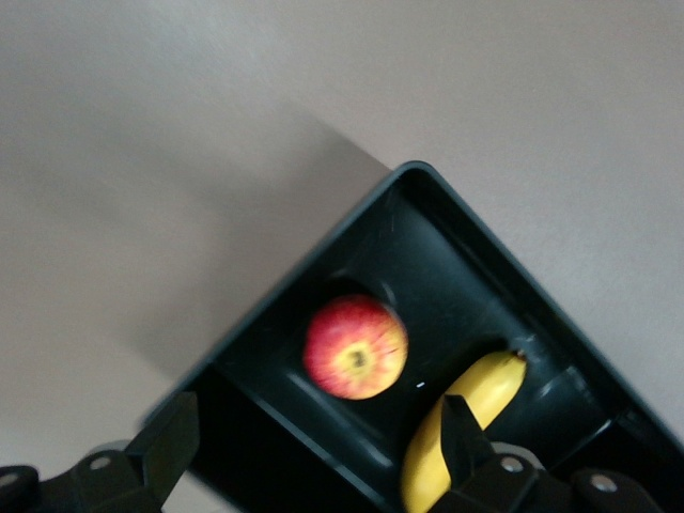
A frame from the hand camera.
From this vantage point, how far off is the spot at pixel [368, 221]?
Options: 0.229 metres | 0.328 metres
0.328 metres
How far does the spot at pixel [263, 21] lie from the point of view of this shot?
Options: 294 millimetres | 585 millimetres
294 millimetres
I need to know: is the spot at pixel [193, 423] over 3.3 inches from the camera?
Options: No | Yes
Yes
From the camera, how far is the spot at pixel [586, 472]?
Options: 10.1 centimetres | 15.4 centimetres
10.1 centimetres
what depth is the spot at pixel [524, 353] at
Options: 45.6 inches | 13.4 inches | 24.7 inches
13.4 inches
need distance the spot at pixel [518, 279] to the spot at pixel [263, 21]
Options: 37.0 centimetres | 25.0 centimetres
25.0 centimetres
